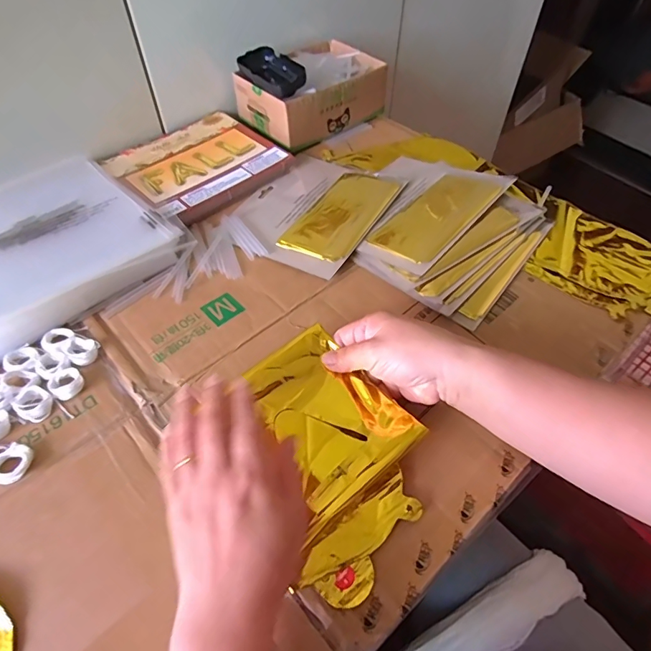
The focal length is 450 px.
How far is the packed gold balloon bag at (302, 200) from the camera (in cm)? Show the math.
Edges: (235, 214), (404, 184)
Actual size ~ 20.3 cm
Apparent size = sqrt((404 - 235)**2 + (214 - 184)**2) = 172 px
Depth = focal length * actual size / apparent size = 450 * 20.3 / 172 = 53.1 cm
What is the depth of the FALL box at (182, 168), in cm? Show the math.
Edges: (96, 164), (293, 157)
Actual size ~ 25.4 cm
Apparent size = sqrt((293 - 96)**2 + (164 - 157)**2) = 197 px
Depth = focal length * actual size / apparent size = 450 * 25.4 / 197 = 58.0 cm
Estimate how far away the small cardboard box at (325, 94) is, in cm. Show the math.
Edges: (239, 118), (387, 64)
Actual size ~ 22.2 cm
Apparent size = sqrt((387 - 239)**2 + (118 - 64)**2) = 158 px
Depth = focal length * actual size / apparent size = 450 * 22.2 / 158 = 63.2 cm
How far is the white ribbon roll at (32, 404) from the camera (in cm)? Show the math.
Edges: (19, 391), (47, 417)
Actual size ~ 3.2 cm
Apparent size = sqrt((47 - 19)**2 + (417 - 391)**2) = 38 px
Depth = focal length * actual size / apparent size = 450 * 3.2 / 38 = 37.9 cm
